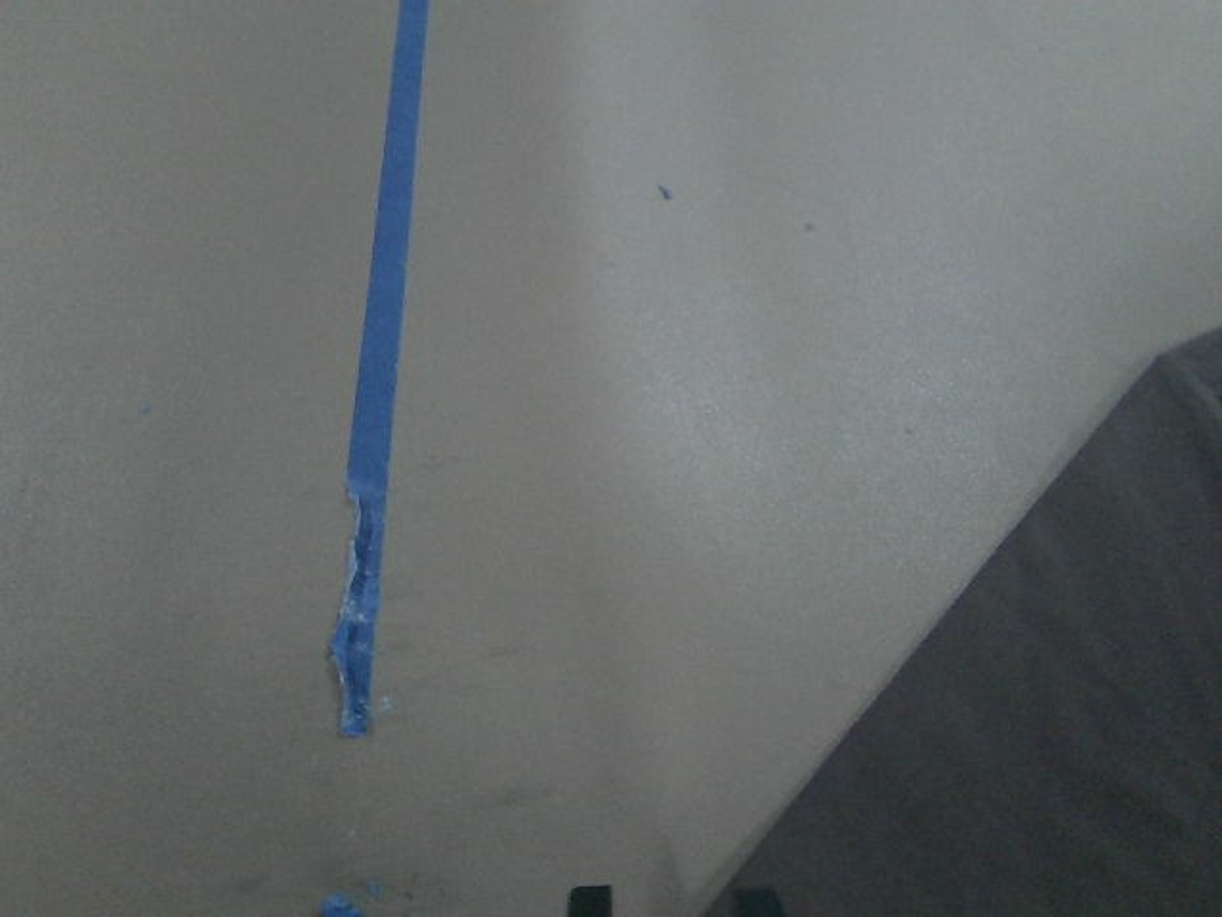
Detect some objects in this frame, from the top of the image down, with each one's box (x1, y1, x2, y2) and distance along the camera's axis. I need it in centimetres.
- blue tape strip: [330, 0, 428, 736], 19.5 cm
- dark gray cloth: [731, 331, 1222, 917], 19.1 cm

